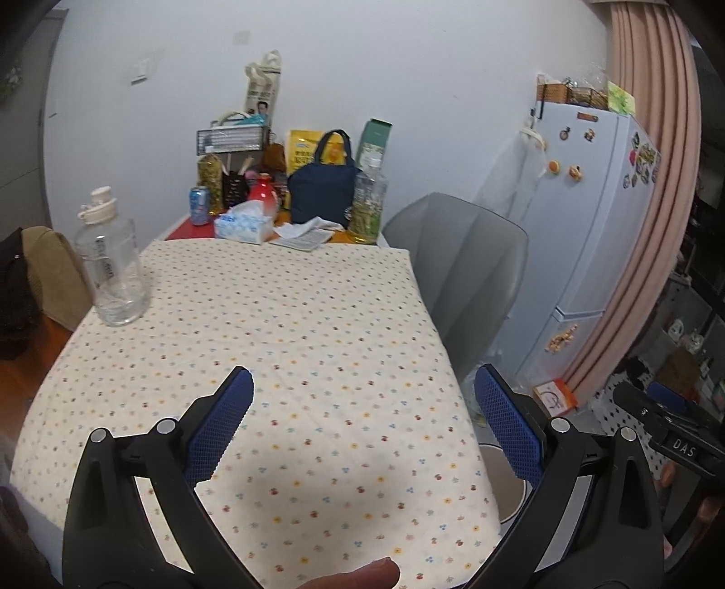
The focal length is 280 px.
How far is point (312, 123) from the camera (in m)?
0.930
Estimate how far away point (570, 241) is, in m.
0.872
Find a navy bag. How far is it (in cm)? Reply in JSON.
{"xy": [321, 189], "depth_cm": 75.5}
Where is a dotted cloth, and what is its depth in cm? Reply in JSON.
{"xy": [351, 463], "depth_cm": 26.6}
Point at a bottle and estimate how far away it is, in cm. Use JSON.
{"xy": [371, 185], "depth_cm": 69.1}
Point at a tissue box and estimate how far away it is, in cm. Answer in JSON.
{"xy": [238, 228], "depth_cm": 63.5}
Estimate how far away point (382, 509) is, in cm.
22.1
